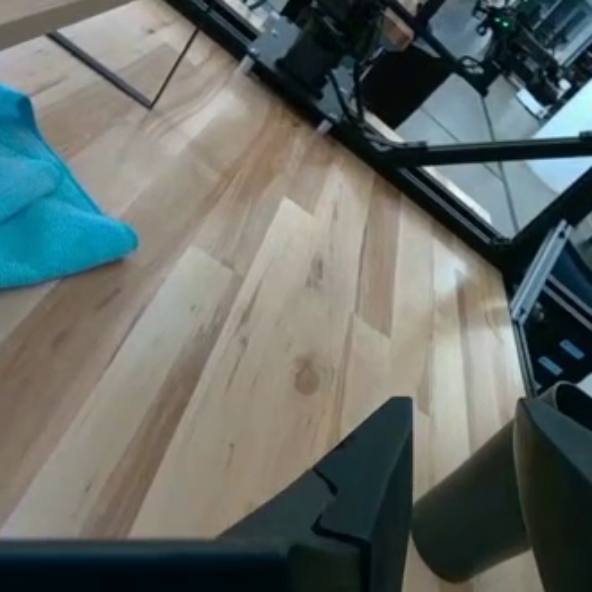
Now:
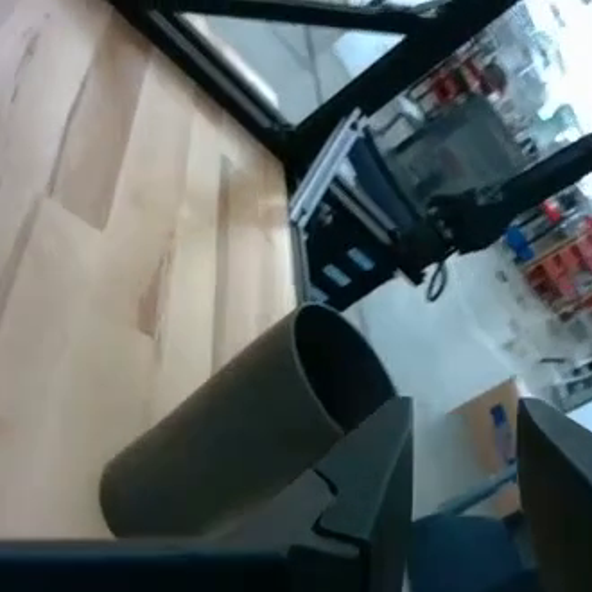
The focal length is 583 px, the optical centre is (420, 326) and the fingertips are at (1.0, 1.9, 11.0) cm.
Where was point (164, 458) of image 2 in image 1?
[444, 515]
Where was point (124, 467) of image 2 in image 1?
[418, 524]
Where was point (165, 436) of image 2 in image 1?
[443, 497]
